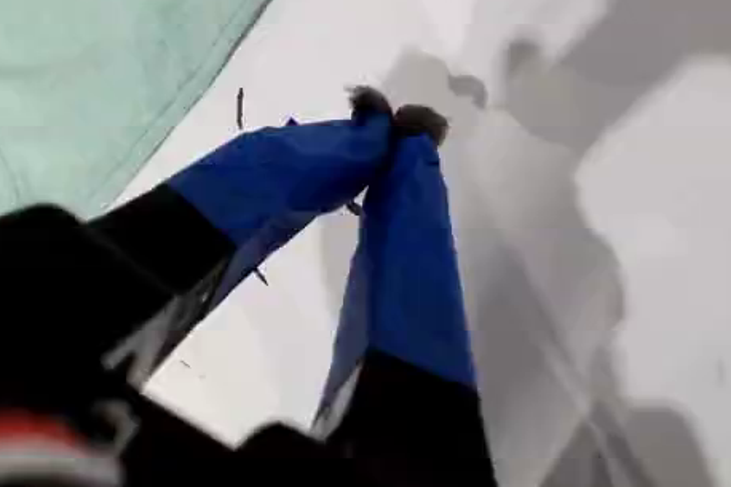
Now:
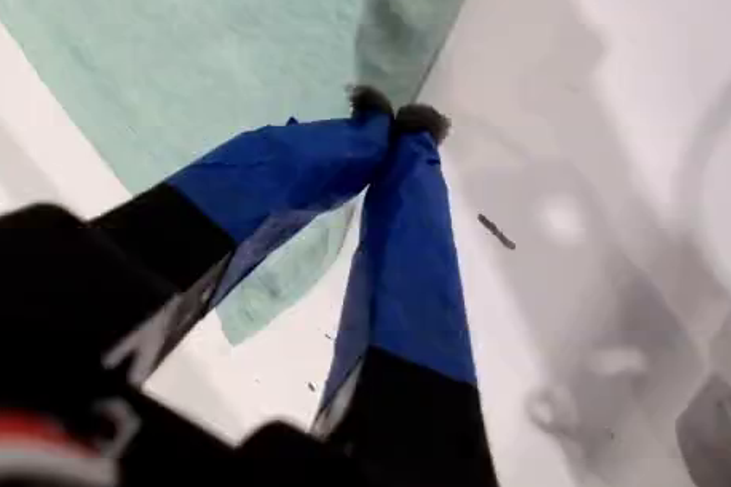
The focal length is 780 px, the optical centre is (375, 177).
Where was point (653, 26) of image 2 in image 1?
out of view
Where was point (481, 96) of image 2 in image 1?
[318, 23]
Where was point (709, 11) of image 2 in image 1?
out of view
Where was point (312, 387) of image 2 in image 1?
hidden
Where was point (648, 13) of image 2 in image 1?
out of view
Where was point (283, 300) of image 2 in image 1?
hidden
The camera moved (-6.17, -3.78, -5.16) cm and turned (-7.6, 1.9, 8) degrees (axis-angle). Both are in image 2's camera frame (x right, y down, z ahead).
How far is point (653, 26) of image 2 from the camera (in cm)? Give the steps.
Same point in image 1: out of view, so can't triangulate
Depth by eye ≈ 21.6 cm
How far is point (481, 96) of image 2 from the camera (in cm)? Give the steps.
Same point in image 1: (318, 23)
Lens distortion: small
Corrected for the turn = (318, 23) rotated by (7.6, -1.9, -8) degrees = (260, -77)
Shift in x = 260 − 481 = -221 px
Pixels from centre = 260 − 375 = -115 px
Depth = (focal length × move right − pixels from centre × move ahead) / shift = (780 × (-6.17) − (-115) × (-5.16)) / (-221) = (-4812.6 − 593.4) / (-221) = -5406 / (-221) = 24.5 cm
